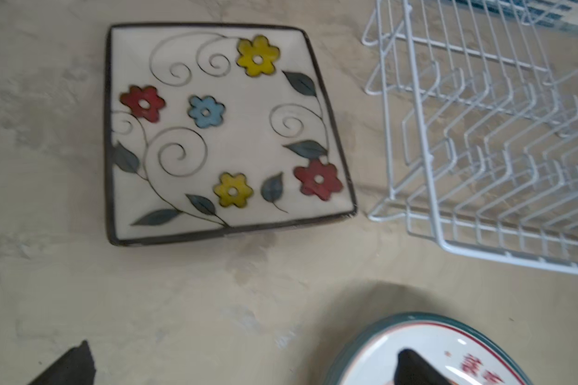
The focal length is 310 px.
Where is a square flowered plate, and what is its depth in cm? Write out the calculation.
Pixel: (224, 151)
Opposite edges: (105, 136), (334, 121)
Span in pixels = √((334 − 105)² + (136 − 121)²) = 229 px
Real span ≈ 21.1 cm
Distance from the camera = focal length × real span ÷ span in pixels = 310 × 21.1 ÷ 229 = 28.6 cm
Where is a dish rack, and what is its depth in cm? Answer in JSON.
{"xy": [508, 182], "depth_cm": 37.2}
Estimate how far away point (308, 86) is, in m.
0.322
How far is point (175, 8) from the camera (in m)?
0.378
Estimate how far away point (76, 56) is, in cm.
33.0
